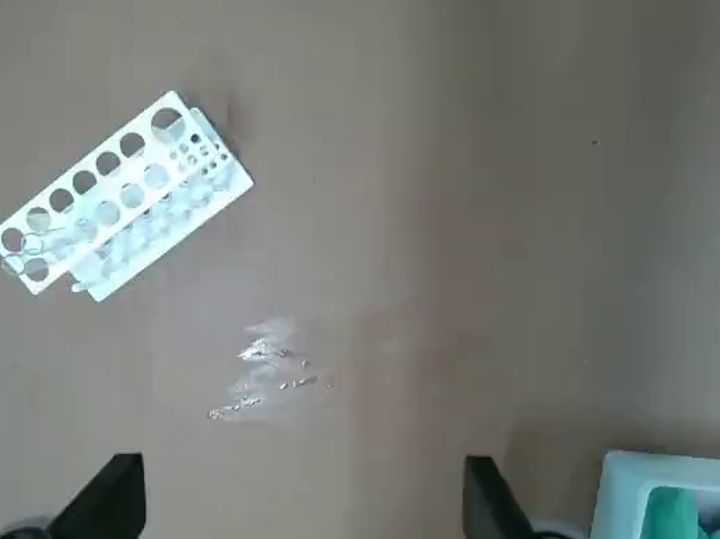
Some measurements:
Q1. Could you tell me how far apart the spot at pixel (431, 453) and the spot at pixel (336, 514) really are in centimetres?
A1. Estimated: 13.6cm.

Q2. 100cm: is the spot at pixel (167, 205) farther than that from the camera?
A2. no

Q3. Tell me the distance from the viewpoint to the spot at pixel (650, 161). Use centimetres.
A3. Around 59.2cm.

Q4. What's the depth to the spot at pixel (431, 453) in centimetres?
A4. The camera is 62.9cm from the spot at pixel (431, 453).

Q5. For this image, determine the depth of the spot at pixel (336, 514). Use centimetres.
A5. Around 63.5cm.

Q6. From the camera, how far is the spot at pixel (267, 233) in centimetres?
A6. That's 58.6cm.

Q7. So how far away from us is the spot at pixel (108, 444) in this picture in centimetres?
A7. Around 61.1cm.

